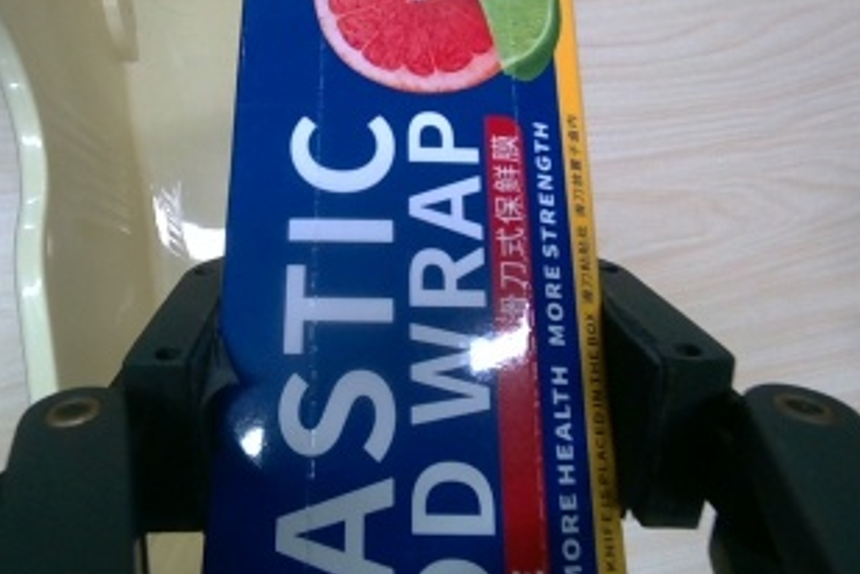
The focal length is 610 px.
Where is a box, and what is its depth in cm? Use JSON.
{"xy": [399, 330], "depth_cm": 8.3}
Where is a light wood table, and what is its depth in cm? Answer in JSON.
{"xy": [755, 135], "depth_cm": 41.6}
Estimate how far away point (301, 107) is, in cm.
9.2
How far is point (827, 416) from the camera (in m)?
0.07
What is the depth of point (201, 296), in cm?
9.0
